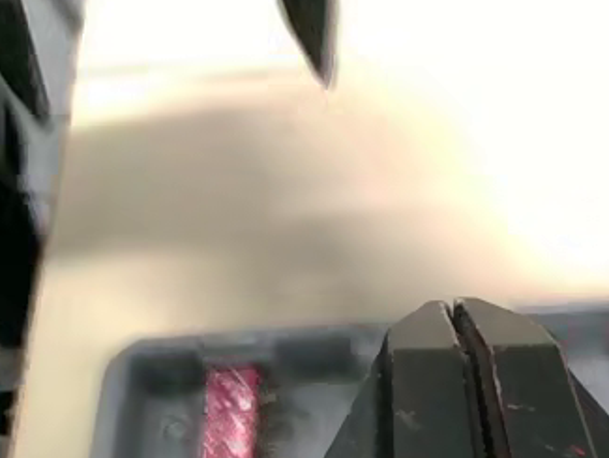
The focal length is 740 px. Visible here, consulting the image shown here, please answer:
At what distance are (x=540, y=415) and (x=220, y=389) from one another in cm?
19.2

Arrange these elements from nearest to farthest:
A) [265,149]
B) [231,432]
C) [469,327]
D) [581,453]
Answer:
[581,453]
[469,327]
[231,432]
[265,149]

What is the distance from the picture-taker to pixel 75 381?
274 millimetres

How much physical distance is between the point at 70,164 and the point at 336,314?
150 millimetres

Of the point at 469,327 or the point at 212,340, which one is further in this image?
the point at 212,340

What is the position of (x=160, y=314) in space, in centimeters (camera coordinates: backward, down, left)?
(-28.4, 3.2, 5.4)

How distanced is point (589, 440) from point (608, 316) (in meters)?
0.197

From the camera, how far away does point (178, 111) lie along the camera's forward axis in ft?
1.156

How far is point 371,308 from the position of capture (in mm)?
270

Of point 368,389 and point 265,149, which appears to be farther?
point 265,149

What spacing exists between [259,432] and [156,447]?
3.6 centimetres

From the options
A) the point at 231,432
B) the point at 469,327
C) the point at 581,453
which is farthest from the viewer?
the point at 231,432

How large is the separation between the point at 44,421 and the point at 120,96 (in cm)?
16.4

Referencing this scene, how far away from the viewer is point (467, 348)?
0.077m

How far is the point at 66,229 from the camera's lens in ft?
1.055

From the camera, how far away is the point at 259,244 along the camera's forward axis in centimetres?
29.7

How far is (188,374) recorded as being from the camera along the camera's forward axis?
0.842 feet

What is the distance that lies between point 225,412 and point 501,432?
0.611ft

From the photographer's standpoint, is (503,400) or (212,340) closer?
(503,400)

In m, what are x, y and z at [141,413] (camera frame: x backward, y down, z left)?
(-0.253, 0.063, 0.055)

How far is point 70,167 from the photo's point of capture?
13.52 inches

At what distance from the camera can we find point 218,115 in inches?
13.62

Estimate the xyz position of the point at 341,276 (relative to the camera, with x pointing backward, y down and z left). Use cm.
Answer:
(-28.1, 1.8, -1.5)
